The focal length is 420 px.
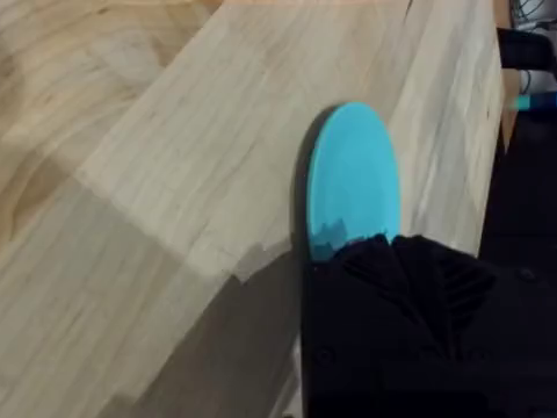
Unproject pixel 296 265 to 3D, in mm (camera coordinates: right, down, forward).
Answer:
(8, 26, 195)

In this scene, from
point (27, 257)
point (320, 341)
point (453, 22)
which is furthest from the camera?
point (453, 22)

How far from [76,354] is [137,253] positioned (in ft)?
0.101

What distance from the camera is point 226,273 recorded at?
0.516 ft

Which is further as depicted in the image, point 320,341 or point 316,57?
point 316,57

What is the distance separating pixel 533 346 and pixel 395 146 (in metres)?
0.193

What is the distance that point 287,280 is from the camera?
0.190 metres

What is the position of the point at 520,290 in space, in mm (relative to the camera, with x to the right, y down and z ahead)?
(85, 29, 146)

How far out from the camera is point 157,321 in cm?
13.2

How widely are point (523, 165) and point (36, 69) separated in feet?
6.955

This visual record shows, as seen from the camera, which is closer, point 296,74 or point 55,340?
point 55,340

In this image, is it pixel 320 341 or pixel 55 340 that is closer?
pixel 55 340

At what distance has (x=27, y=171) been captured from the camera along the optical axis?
10.2 centimetres

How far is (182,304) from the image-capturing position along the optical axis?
14.0cm

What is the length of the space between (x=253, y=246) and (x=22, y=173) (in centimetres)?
8.8

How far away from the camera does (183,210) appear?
14.1cm

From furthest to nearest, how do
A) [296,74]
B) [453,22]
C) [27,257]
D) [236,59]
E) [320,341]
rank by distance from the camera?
[453,22], [296,74], [236,59], [320,341], [27,257]

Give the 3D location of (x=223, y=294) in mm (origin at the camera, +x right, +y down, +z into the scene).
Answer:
(-20, 31, 156)

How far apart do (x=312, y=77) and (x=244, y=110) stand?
58 mm

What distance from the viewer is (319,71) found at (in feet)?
0.695

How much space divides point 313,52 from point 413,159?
15.7cm

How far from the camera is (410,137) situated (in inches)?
12.77

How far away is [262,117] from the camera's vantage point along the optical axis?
0.572ft
